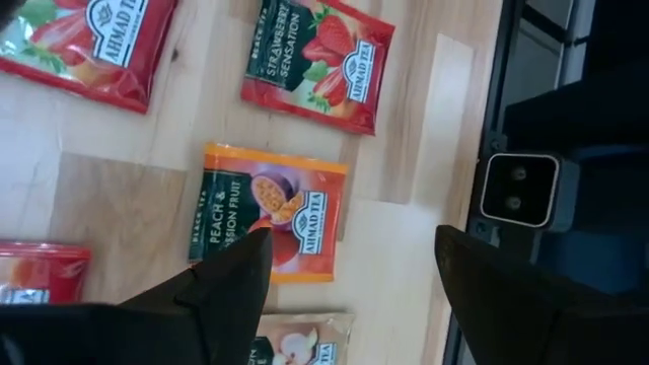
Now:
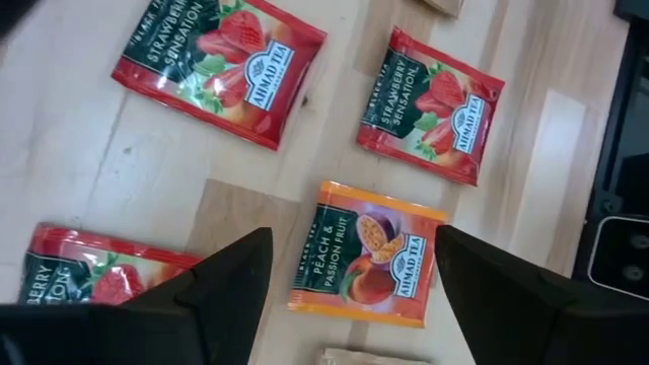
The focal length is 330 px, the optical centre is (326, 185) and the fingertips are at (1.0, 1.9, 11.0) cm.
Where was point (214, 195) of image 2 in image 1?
[75, 171]
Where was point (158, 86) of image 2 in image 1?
out of view
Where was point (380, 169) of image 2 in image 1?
[273, 126]
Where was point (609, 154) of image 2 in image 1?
[496, 96]
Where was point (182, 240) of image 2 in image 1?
[39, 228]
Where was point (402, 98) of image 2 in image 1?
[287, 47]
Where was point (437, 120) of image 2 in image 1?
[328, 69]
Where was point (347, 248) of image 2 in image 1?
[243, 213]
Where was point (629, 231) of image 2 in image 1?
[512, 166]
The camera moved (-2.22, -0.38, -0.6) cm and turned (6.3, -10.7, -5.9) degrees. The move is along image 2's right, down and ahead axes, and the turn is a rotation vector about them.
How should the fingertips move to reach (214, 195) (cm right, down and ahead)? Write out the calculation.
In image 1: (75, 171)
Lens distortion: small
Corrected for the turn = (75, 171) rotated by (-6.3, 10.7, 5.9) degrees = (162, 187)
Shift in x = 162 - 214 = -52 px
Pixels from centre = 162 - 326 = -164 px
Depth = (focal length · move right - pixels from centre · move ahead) / shift = (330 · (-2.22) - (-164) · (-0.6)) / (-52) = (-732.6 - 98.4) / (-52) = -831 / (-52) = 16.0 cm
Right of the camera = (x - centre x) · depth / focal length = (214 - 326) · 16.0 / 330 = -5.4 cm
Down from the camera = (y - centre y) · depth / focal length = (195 - 185) · 16.0 / 330 = 0.5 cm
From the fingertips = (right, down, depth) - fingertips = (-5.4, 0.5, 16.0) - (1.0, 1.9, 11.0) = (-6.4, -1.4, 5.0) cm
Is that point where the fingertips would close? no
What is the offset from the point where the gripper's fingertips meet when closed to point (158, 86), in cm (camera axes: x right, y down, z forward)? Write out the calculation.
In image 1: out of view, so can't triangulate
Depth ≈ 14.2 cm
Right of the camera = (x - centre x) · depth / focal length = (158 - 326) · 14.2 / 330 = -7.2 cm
Down from the camera = (y - centre y) · depth / focal length = (86 - 185) · 14.2 / 330 = -4.3 cm
From the fingertips = (right, down, depth) - fingertips = (-7.2, -4.3, 14.2) - (1.0, 1.9, 11.0) = (-8.2, -6.2, 3.2) cm
Is that point where the fingertips would close? no
